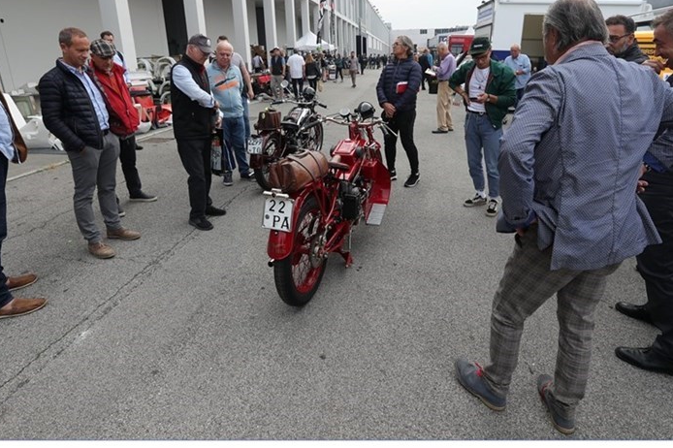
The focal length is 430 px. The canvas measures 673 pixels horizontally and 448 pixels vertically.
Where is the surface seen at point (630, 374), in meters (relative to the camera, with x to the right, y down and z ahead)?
(1.73, 0.88, 2.45)

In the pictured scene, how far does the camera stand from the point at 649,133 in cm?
172

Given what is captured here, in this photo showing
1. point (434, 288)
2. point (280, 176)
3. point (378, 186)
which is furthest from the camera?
point (378, 186)

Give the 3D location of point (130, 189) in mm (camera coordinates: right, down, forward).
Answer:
(-2632, -438, 5641)

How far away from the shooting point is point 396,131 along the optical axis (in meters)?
6.05

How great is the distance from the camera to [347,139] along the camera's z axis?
424 cm

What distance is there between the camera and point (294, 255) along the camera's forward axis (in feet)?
10.1

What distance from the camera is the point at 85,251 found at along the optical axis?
4.21m

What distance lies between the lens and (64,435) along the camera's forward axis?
2167 millimetres

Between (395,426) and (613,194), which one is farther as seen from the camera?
(395,426)

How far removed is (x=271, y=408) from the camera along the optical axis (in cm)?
228

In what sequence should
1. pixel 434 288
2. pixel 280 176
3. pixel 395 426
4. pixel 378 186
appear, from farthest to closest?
pixel 378 186 > pixel 434 288 > pixel 280 176 > pixel 395 426

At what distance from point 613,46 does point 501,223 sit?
3080 mm

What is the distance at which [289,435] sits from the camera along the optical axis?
6.96 ft

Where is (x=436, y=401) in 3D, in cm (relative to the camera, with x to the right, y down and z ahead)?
(54, 96, 230)

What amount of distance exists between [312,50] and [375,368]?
79.7ft

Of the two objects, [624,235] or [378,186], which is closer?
[624,235]

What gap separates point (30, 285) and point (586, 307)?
13.1ft

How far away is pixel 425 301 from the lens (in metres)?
3.28

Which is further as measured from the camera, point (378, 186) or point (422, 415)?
point (378, 186)

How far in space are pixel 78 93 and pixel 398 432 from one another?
370 cm

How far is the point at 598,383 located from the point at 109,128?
4.55 metres

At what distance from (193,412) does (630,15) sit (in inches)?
591
